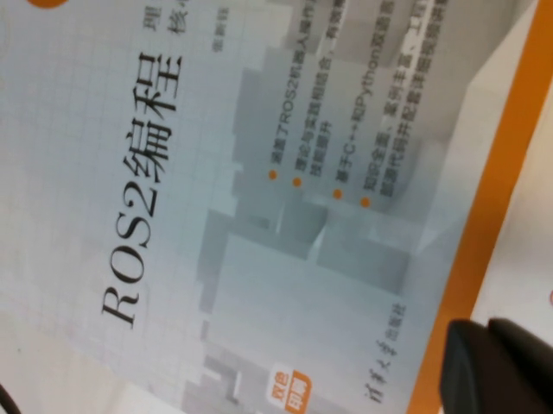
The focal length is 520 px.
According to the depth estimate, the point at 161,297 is 16.7 cm from the camera.
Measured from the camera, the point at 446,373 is 11.7 cm away.
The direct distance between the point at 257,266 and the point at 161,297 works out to 3.8 cm.
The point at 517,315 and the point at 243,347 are 7.7 cm apart.
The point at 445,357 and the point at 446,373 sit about 0.3 cm from each other.
